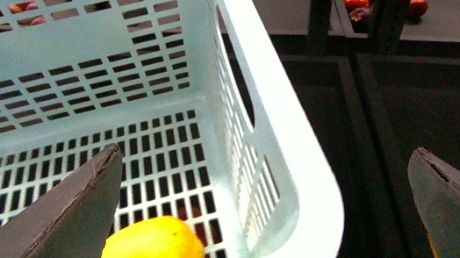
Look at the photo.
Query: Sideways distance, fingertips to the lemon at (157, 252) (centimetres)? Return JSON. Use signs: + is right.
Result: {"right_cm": -6.4}
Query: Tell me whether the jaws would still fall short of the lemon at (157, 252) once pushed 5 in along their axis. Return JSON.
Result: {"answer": false}
